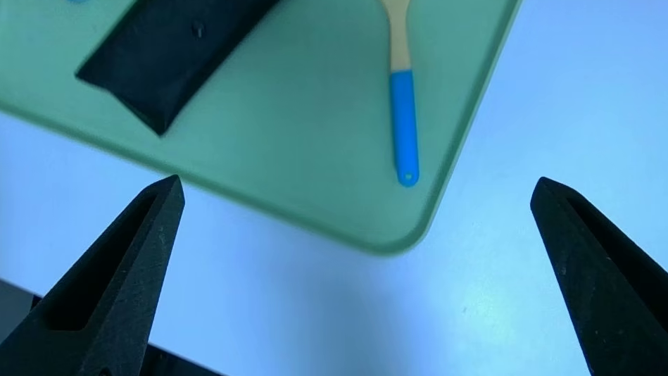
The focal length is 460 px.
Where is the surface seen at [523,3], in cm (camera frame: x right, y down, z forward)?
(12.7, -12.3, 31.7)

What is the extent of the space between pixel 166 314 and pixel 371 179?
0.203 m

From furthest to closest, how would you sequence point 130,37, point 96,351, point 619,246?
point 130,37
point 619,246
point 96,351

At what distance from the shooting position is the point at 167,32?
30.7 centimetres

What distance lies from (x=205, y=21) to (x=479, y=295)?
27.2 centimetres

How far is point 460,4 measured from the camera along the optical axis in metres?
0.320

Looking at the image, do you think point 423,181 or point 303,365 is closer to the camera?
point 423,181

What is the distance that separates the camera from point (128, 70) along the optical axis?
31.3 cm

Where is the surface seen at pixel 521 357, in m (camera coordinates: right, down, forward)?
(0.138, 0.125, 0.334)

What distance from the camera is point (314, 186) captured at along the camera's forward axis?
342 millimetres

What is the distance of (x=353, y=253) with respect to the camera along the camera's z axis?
13.55 inches

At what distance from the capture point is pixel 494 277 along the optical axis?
0.332 m

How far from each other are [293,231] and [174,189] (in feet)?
0.795

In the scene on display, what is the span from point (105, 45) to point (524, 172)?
0.995 feet

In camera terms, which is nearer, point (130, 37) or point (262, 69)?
point (130, 37)

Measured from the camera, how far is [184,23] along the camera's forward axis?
30.7cm

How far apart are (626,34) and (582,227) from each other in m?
0.276

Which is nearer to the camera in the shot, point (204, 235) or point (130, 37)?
point (130, 37)

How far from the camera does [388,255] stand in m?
0.340

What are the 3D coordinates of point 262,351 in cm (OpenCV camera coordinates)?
(-5.8, 13.3, 36.1)

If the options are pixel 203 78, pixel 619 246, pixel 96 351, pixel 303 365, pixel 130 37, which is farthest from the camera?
pixel 303 365

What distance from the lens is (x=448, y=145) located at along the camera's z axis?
328 millimetres

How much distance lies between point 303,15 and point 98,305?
0.972 ft
